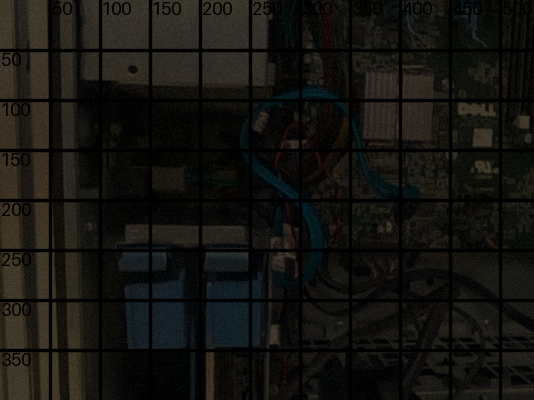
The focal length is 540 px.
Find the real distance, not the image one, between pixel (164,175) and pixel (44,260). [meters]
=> 0.142
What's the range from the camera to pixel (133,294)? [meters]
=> 0.205
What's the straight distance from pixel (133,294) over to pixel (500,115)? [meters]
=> 0.263
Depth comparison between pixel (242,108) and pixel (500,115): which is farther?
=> pixel (500,115)
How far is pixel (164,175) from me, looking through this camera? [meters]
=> 0.256
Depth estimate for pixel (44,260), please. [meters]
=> 0.352
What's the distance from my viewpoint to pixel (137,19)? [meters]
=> 0.188
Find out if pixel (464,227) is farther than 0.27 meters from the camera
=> yes
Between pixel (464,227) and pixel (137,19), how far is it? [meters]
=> 0.252
